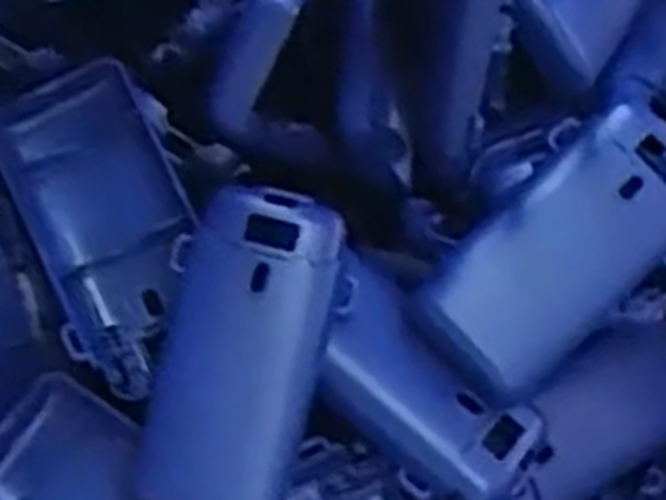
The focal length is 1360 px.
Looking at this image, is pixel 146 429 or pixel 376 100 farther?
pixel 376 100

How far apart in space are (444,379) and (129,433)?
3.65 inches

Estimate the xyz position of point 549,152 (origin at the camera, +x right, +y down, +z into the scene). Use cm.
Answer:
(6.4, -2.9, 41.2)

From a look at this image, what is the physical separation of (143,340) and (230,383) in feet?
0.124

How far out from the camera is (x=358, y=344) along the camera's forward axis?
391 millimetres

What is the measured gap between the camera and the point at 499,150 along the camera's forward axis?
421 mm

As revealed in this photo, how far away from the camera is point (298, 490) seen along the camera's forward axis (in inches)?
15.57

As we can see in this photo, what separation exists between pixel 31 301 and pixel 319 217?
0.097m

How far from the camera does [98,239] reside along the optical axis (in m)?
0.399

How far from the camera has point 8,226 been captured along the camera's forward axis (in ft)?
1.319

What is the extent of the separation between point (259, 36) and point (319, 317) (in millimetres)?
79

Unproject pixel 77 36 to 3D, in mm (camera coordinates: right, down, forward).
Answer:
(-78, -65, 416)

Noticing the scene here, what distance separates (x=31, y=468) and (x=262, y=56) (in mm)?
137

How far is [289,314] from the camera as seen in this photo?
1.243 feet

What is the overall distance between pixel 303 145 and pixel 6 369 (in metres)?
0.113

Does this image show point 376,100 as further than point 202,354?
Yes

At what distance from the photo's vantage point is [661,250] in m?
0.403

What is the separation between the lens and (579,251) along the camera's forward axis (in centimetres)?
40.0

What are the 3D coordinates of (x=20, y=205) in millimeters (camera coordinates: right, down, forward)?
(-91, -13, 396)

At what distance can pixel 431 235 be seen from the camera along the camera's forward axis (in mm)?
415
